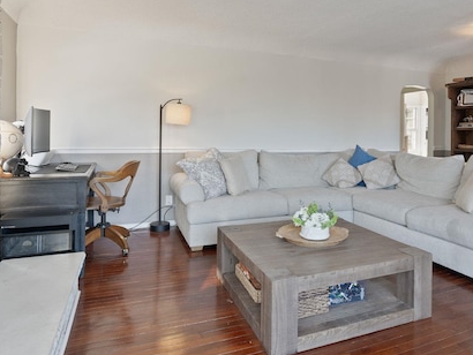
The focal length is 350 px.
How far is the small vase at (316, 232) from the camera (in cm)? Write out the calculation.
Endpoints: (298, 232), (330, 234)
Physical size ≈ 20.4 cm
Size in pixels = √((330 - 298)² + (234 - 232)²) = 32 px
Depth = focal length × physical size / size in pixels = 350 × 20.4 / 32 = 223.1 cm
